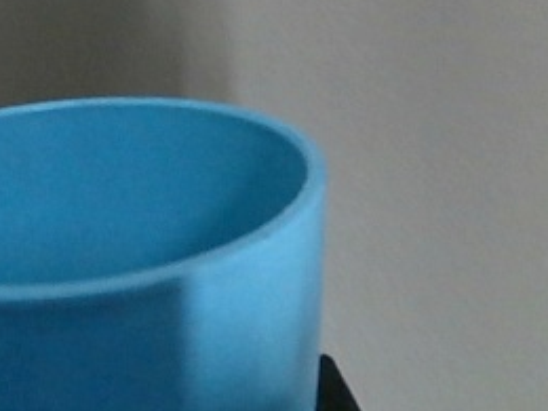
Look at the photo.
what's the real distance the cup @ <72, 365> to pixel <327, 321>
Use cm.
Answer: About 13.3 cm
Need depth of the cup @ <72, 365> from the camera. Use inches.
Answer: About 3.8 in
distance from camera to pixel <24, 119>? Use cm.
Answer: About 14.7 cm
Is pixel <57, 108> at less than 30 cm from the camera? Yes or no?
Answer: Yes
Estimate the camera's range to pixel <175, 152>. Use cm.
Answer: About 15.3 cm
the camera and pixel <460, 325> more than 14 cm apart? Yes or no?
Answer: Yes
